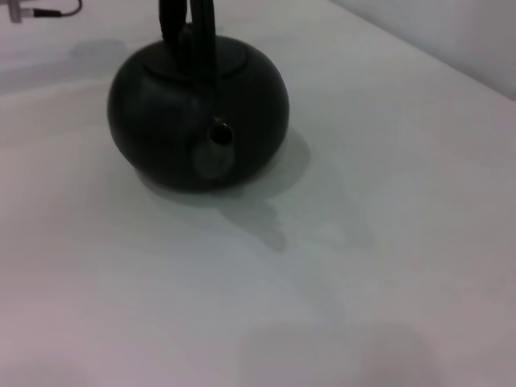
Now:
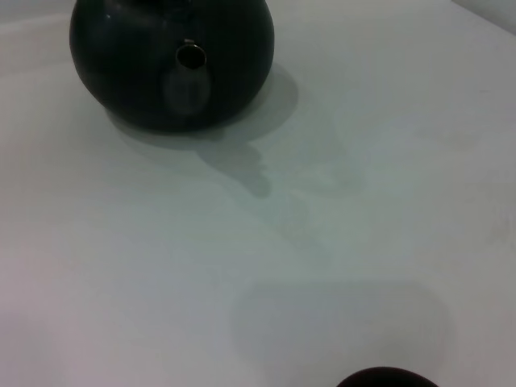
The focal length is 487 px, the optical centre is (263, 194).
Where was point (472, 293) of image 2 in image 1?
[471, 344]
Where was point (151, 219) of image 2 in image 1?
[179, 273]
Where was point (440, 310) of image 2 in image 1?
[443, 360]
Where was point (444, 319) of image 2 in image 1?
[446, 369]
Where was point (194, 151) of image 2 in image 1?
[216, 209]
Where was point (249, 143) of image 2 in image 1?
[266, 201]
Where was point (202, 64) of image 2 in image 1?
[231, 140]
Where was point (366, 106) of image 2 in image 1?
[371, 165]
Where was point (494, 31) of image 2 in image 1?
[488, 94]
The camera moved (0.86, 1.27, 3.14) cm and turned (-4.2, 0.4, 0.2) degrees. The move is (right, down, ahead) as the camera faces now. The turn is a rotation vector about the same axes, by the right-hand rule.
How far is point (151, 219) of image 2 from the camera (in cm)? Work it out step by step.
Same point in image 1: (179, 273)
Lens distortion: small
With the camera's turn undone = (179, 273) rotated by (4.2, -0.4, -0.2) degrees = (176, 237)
Disparity in x = 176 - 151 = 25 px
Pixels from centre = 176 - 263 = -87 px
Depth = (focal length * move right - pixels from centre * move ahead) / disparity = (487 * 0.86 - (-87) * 3.14) / 25 = (418.82 - (-273.18)) / 25 = 692 / 25 = 27.7 cm
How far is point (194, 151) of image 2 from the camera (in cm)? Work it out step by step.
Same point in image 1: (216, 209)
Lens distortion: small
With the camera's turn undone = (216, 209) rotated by (4.2, -0.4, -0.2) degrees = (213, 173)
Disparity in y = 173 - 151 = 22 px
Pixels from centre = 173 - 194 = -21 px
Depth = (focal length * move down - pixels from centre * move ahead) / disparity = (487 * 1.27 - (-21) * 3.14) / 22 = (618.49 - (-65.94)) / 22 = 684.43 / 22 = 31.1 cm
